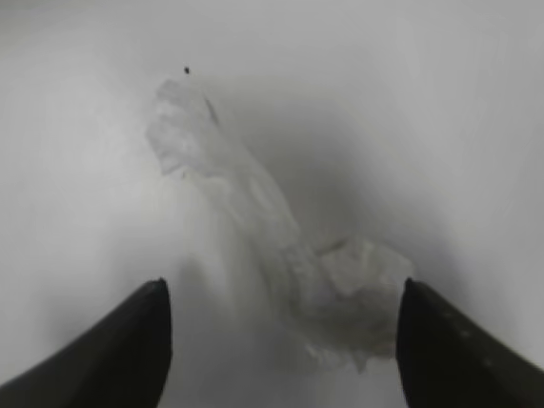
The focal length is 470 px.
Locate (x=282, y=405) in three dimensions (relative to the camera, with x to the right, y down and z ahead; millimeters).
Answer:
(4, 74, 174)

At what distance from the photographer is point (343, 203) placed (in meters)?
0.171

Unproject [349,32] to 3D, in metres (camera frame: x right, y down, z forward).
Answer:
(0.027, -0.061, 0.165)

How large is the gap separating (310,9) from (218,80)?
0.041m

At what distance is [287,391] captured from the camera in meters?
0.174

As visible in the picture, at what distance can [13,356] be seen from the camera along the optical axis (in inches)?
6.18

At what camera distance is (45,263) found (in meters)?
0.155

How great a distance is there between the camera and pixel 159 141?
15.7 cm

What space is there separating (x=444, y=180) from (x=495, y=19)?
0.062m

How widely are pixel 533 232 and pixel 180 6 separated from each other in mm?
156

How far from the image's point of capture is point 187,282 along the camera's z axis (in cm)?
16.4

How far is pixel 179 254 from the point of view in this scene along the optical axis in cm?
16.2

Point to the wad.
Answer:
[284,255]

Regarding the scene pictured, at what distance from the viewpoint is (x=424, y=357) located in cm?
10.2

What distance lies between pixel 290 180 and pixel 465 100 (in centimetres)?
7.3
